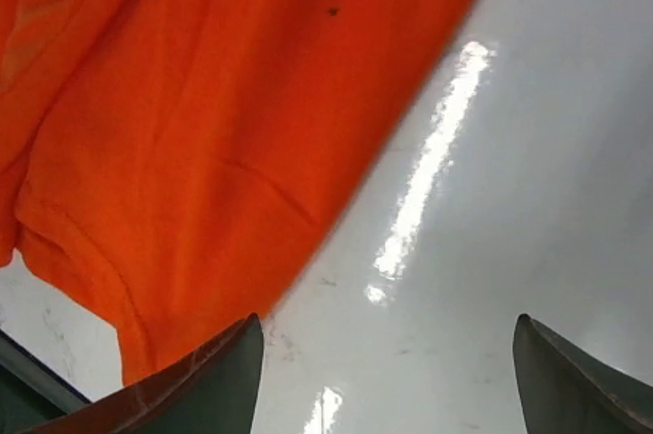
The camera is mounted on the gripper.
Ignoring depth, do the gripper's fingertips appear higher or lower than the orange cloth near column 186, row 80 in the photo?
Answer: lower
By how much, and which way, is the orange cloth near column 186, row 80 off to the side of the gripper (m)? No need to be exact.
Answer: left 0.07 m
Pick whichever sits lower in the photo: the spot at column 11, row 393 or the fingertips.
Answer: the spot at column 11, row 393
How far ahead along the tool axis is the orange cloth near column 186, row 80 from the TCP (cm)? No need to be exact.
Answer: around 11 cm
